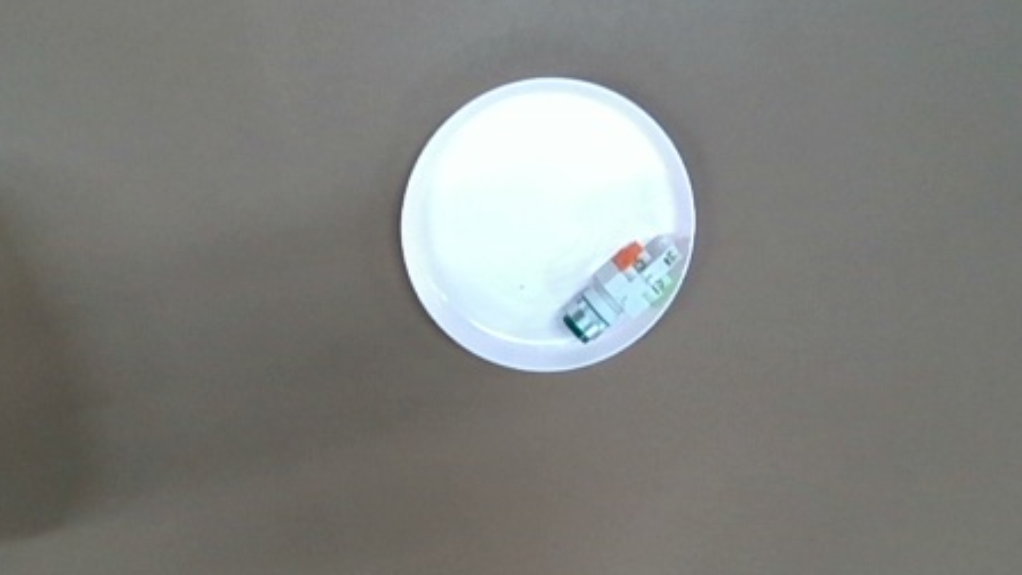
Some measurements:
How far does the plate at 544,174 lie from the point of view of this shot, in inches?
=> 21.9 in.
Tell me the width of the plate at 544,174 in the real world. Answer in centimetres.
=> 18.4 cm.
